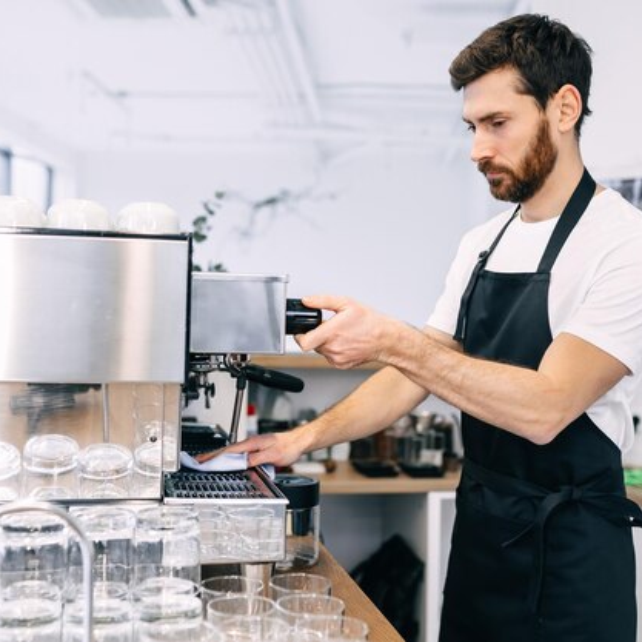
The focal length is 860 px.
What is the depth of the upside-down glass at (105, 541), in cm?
107.0
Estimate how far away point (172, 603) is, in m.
0.961
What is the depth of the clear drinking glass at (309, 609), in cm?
103.5
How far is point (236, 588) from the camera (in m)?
1.094
